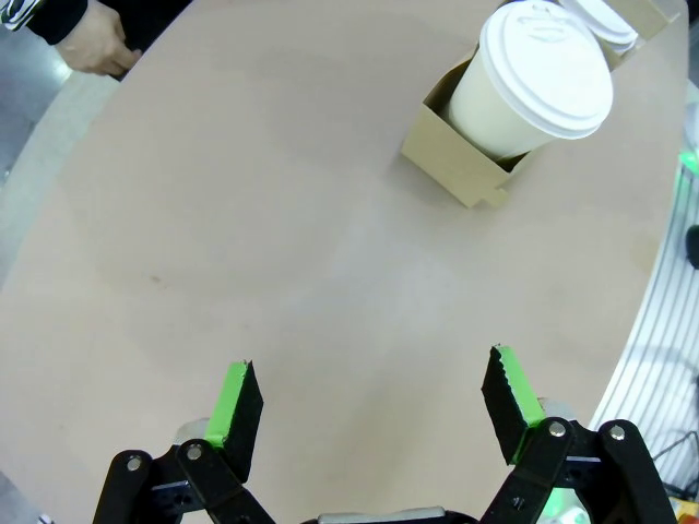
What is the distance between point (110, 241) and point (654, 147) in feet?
2.022

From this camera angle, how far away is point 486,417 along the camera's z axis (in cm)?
32.5

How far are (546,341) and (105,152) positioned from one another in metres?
0.471

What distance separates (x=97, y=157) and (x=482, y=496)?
0.504 m

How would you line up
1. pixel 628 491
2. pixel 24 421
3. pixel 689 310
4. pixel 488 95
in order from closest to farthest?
pixel 628 491, pixel 488 95, pixel 24 421, pixel 689 310

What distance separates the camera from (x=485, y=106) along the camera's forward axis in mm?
209

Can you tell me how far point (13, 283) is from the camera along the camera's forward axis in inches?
12.53

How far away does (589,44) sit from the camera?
0.173 meters

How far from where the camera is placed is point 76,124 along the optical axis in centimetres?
111.7

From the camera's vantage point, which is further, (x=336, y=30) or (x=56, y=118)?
(x=56, y=118)

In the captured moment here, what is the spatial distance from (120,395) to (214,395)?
0.096 meters

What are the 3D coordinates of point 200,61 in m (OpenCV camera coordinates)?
(-0.155, -0.214, 0.353)

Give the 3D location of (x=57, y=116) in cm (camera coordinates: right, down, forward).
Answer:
(-109.5, -56.9, 112.1)

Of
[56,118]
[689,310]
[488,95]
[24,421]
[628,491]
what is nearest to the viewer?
[628,491]

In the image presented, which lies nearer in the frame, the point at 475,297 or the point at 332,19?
the point at 475,297

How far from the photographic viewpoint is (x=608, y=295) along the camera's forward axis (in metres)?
0.344

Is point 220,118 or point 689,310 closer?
point 220,118

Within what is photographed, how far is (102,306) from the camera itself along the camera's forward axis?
322mm

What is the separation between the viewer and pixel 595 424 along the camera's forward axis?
0.470m

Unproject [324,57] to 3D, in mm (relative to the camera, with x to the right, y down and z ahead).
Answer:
(-24, -211, 358)

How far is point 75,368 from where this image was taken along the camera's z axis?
313 millimetres

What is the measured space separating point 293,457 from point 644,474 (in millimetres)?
297

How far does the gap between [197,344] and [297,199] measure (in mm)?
154
